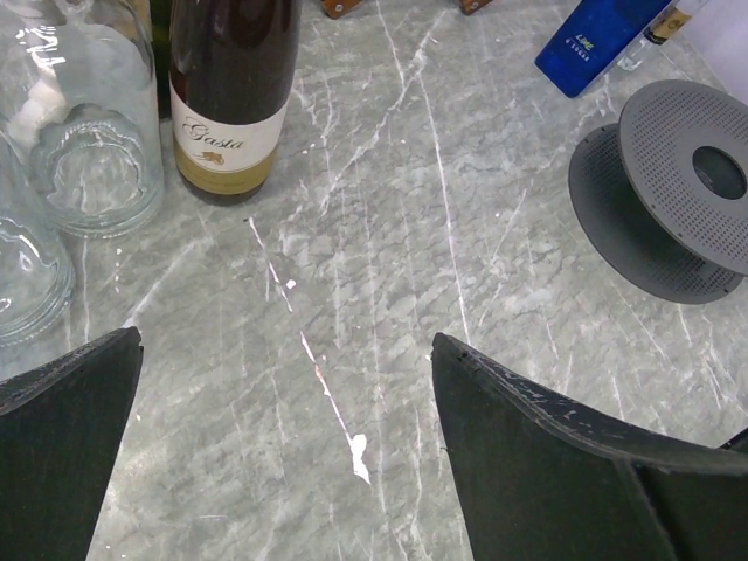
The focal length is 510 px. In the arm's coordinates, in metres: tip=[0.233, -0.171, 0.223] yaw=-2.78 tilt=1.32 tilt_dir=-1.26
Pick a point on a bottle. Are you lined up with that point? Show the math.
Bottle: pixel (233, 35)
Going straight down, the gripper lands at: (227, 435)
Offset right in the picture ≈ -0.024 m
Offset up in the picture ≈ 0.171 m
Picture right, in the arm's axes = (cos(yaw), sin(yaw)) = (cos(-2.78), sin(-2.78)) = (-0.935, -0.354)
Picture up, in the arm's axes = (-sin(yaw), cos(yaw)) = (0.354, -0.935)
Move = offset right * picture right + offset up * picture up = -0.024 * (-0.935, -0.354) + 0.171 * (0.354, -0.935) = (0.083, -0.151) m
Target = tip + move = (0.233, -0.171) + (0.083, -0.151) = (0.316, -0.322) m
Length of the move = sqrt(0.083^2 + (-0.151)^2) = 0.172 m
Lined up (within 0.02 m)? 0.172 >= 0.02, so no
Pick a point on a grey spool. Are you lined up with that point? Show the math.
Grey spool: pixel (643, 251)
Going straight down, the gripper lands at: (227, 435)
Offset right in the picture ≈ 0.366 m
Offset up in the picture ≈ 0.176 m
Picture right, in the arm's axes = (cos(yaw), sin(yaw)) = (cos(-2.78), sin(-2.78)) = (-0.935, -0.354)
Picture up, in the arm's axes = (-sin(yaw), cos(yaw)) = (0.354, -0.935)
Move = offset right * picture right + offset up * picture up = 0.366 * (-0.935, -0.354) + 0.176 * (0.354, -0.935) = (-0.280, -0.294) m
Target = tip + move = (0.233, -0.171) + (-0.280, -0.294) = (-0.047, -0.465) m
Length of the move = sqrt((-0.280)^2 + (-0.294)^2) = 0.406 m
Lined up (within 0.02 m)? 0.406 >= 0.02, so no
